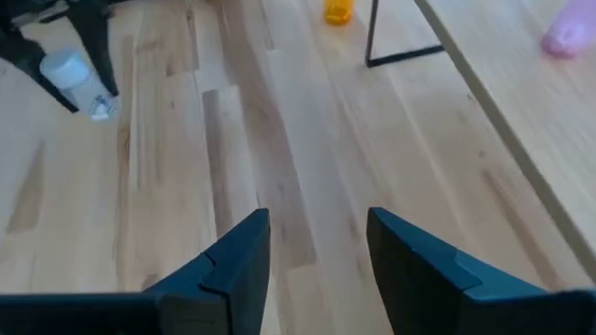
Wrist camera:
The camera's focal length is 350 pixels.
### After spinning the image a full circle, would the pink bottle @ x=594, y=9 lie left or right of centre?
Right.

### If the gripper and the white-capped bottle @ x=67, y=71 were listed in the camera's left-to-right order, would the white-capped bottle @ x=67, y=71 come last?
No.

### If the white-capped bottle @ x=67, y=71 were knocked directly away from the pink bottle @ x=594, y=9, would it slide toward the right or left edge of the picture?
Left.

